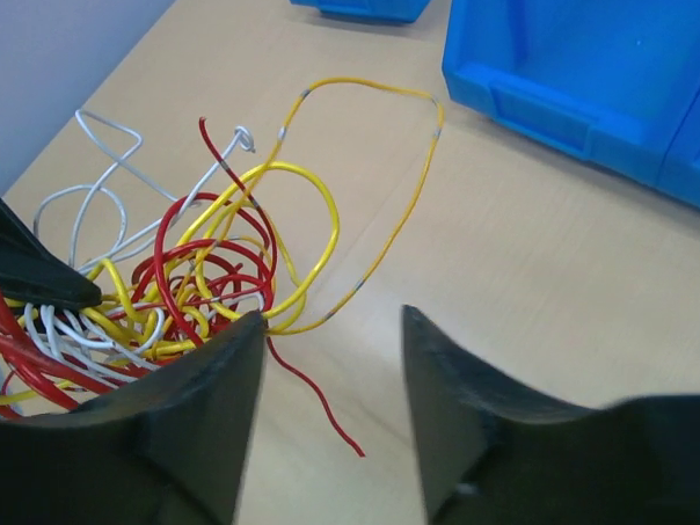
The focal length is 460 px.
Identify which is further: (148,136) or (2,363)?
(148,136)

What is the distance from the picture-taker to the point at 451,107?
369 mm

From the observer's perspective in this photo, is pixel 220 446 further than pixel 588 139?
No

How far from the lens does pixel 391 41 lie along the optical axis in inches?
16.96

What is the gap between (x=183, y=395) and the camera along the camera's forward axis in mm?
79

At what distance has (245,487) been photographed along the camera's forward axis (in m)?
0.090

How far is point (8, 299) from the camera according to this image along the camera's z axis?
151 millimetres

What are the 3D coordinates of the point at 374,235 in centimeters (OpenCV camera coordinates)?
(1.9, -2.0, 34.5)

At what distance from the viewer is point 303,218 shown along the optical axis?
380mm

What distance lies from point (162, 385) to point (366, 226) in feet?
0.904

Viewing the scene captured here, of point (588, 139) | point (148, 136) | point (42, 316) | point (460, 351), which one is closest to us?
point (460, 351)

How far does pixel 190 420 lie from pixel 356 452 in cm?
24.2

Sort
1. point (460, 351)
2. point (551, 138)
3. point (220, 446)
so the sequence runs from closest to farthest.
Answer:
1. point (220, 446)
2. point (460, 351)
3. point (551, 138)

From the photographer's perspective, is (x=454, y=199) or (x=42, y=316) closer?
(x=42, y=316)

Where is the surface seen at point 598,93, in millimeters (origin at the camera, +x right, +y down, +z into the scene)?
(176, -120, 320)

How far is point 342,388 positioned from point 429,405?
23.9cm

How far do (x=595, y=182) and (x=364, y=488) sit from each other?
241mm

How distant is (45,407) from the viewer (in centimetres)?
40.2

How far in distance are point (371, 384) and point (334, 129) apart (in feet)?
0.753

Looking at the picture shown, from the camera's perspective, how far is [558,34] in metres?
0.355

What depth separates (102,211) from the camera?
496mm

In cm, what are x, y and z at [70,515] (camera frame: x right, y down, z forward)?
(-2.7, 2.4, 4.3)

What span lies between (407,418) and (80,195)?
22.09 inches
